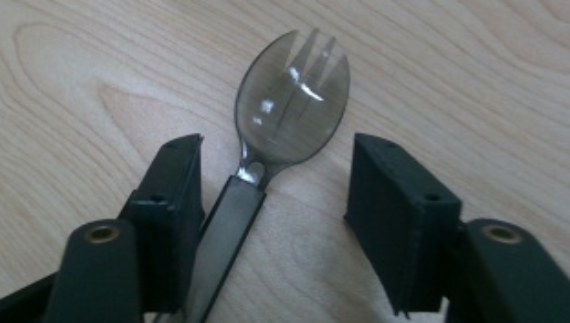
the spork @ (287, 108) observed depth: 0.098 metres
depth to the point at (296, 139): 0.100 metres
